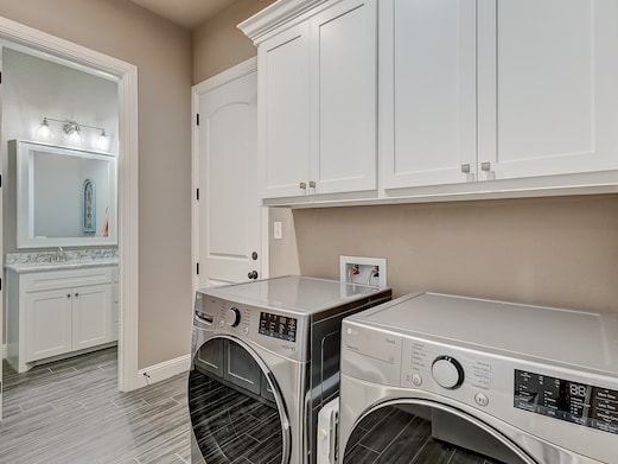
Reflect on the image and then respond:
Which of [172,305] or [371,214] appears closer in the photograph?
[371,214]

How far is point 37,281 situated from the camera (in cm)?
290

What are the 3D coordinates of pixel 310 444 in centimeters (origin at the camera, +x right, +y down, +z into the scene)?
(0, 70, 113)

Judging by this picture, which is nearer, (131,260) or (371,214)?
(371,214)

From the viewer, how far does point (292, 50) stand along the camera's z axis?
1.70 m

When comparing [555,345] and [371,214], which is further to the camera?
[371,214]

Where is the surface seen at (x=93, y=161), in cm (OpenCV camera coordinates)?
(-239, -77, 376)

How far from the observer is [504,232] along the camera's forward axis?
4.50ft

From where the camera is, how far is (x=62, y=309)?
3.06 m

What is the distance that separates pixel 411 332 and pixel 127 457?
1.78 m

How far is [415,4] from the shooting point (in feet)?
4.22

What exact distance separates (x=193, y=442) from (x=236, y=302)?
0.71m

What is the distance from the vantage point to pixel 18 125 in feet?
10.8

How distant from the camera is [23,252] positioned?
3.30m

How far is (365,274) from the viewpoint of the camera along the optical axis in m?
1.80

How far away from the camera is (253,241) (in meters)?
2.41

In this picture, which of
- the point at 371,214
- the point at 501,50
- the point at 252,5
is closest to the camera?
the point at 501,50

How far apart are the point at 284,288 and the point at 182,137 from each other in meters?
1.87

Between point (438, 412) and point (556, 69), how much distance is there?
3.28ft

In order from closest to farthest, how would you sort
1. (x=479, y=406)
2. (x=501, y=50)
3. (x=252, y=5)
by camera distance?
(x=479, y=406) < (x=501, y=50) < (x=252, y=5)

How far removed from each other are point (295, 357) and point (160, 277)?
77.6 inches

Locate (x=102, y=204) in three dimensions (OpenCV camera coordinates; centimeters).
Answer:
(-233, -31, 384)

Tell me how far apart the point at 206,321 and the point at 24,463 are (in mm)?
1363
